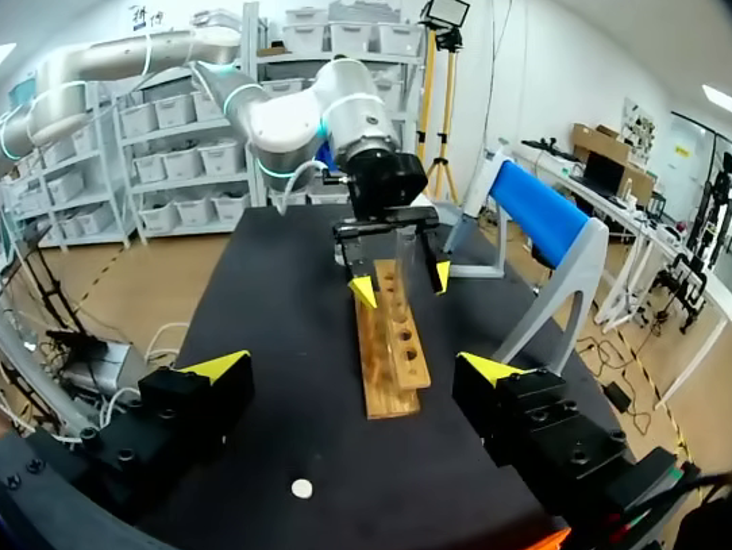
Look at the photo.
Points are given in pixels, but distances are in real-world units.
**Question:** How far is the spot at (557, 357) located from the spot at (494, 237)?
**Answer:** approximately 2.267 m

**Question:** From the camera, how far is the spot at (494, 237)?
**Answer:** approximately 2.385 m

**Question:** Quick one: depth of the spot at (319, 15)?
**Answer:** approximately 1.287 m

